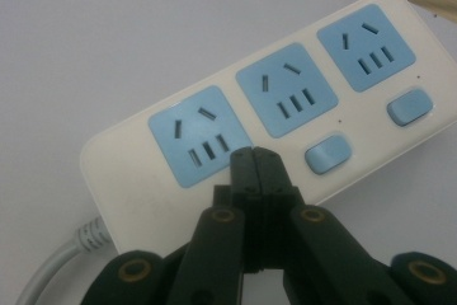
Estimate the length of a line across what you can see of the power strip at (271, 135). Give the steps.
Real size ~ 16.2 cm
Endpoints: (105, 220), (442, 48)
Size in the image = sqrt((442 - 105)**2 + (220 - 48)**2) = 378 px
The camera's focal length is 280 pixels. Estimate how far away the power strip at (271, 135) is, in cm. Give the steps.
Depth = focal length * real size / size in the image = 280 * 16.2 / 378 = 12.0 cm
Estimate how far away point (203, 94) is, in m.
0.118
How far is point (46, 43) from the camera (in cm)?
15.6
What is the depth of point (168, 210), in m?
0.109
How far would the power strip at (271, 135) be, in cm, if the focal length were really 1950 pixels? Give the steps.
Depth = focal length * real size / size in the image = 1950 * 16.2 / 378 = 83.6 cm
